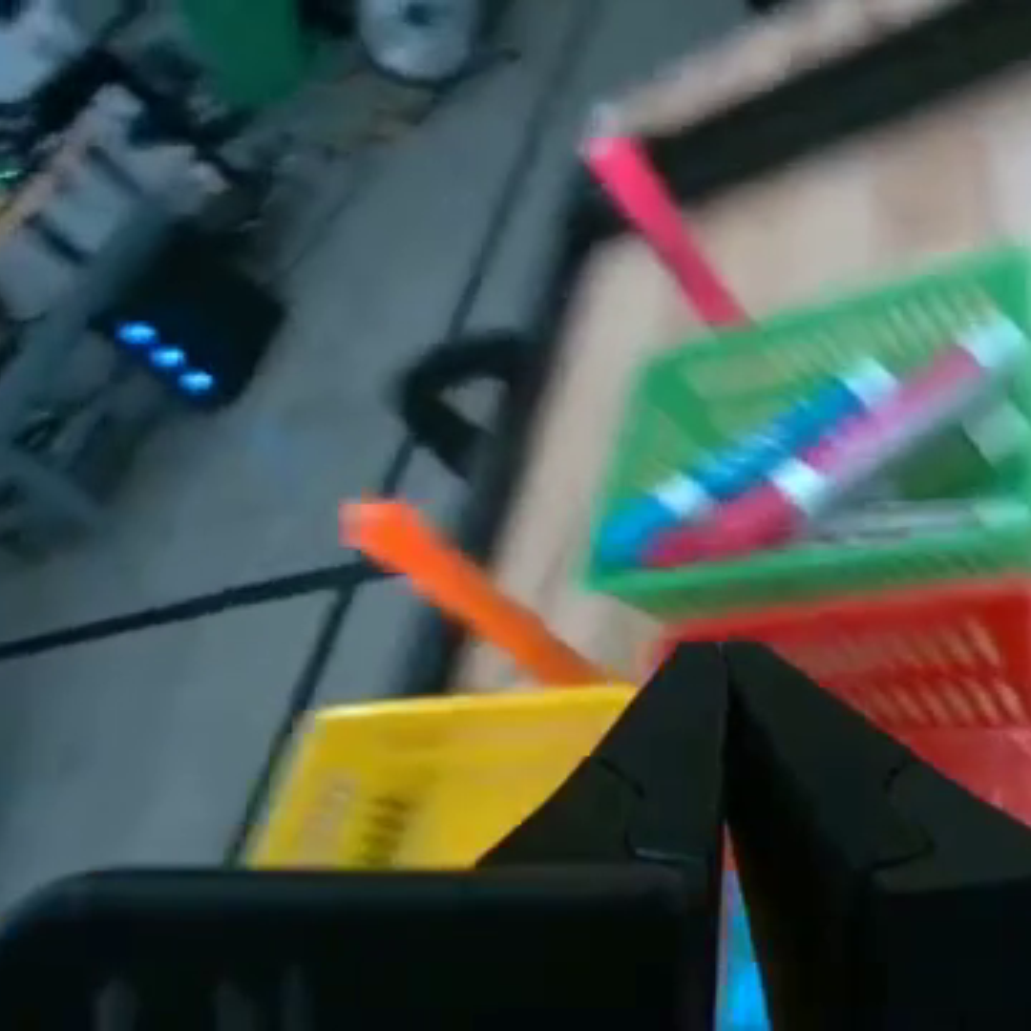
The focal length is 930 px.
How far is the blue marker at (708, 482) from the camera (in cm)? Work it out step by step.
Real size: about 11.9 cm
Edges: (596, 556), (883, 368)
Size in pixels = sqrt((883 - 596)^2 + (556 - 368)^2) = 343 px
Depth = focal length * real size / size in pixels = 930 * 11.9 / 343 = 32.3 cm
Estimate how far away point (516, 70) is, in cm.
362.2
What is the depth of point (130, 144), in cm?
377.7
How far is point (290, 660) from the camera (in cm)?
212.4
